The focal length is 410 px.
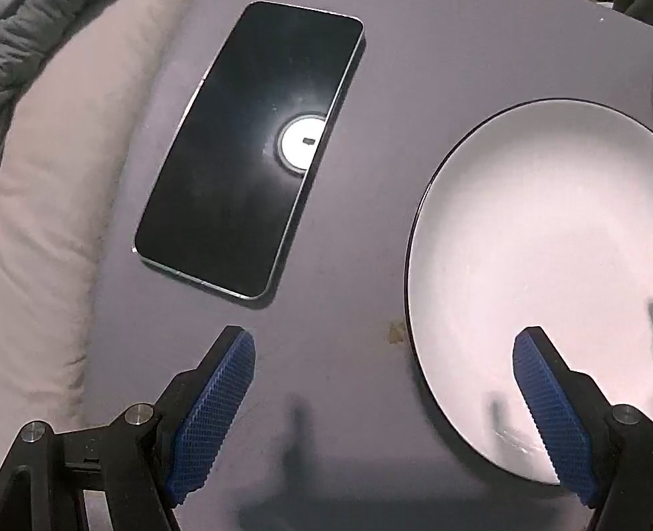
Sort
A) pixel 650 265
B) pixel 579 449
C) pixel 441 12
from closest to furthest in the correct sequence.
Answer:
pixel 579 449, pixel 650 265, pixel 441 12

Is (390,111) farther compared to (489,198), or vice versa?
(390,111)

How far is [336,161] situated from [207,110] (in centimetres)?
6.8

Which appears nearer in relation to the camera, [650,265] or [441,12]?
[650,265]

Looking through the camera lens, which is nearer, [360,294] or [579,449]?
[579,449]

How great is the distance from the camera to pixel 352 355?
168mm

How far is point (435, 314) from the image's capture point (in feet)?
0.478

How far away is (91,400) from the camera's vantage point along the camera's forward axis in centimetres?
16.8

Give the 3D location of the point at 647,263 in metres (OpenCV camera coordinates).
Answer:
(0.155, 0.003, 0.154)

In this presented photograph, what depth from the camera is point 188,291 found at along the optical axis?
17.4cm

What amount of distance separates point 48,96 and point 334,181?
0.551m

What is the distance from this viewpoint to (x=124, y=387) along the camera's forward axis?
16.8cm

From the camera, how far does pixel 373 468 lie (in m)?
0.160

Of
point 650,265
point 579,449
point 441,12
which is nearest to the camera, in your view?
point 579,449

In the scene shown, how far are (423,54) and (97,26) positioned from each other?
56.4 centimetres

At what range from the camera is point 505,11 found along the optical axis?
0.191 meters

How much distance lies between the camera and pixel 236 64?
18.4 centimetres

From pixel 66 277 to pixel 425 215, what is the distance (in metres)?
0.472

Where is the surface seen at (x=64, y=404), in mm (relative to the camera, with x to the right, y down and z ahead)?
(-330, 178, 410)

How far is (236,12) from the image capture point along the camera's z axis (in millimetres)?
194

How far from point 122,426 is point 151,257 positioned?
0.354 feet

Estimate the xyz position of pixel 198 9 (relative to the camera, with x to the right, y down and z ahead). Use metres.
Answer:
(-0.080, -0.145, 0.196)

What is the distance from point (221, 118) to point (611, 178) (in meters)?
0.188
